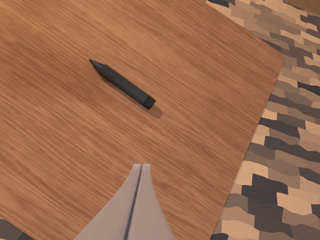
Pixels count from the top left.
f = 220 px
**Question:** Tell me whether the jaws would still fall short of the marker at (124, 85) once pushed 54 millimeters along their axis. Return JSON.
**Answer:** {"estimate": true}

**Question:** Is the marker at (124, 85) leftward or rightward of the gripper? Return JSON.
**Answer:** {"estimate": "left"}

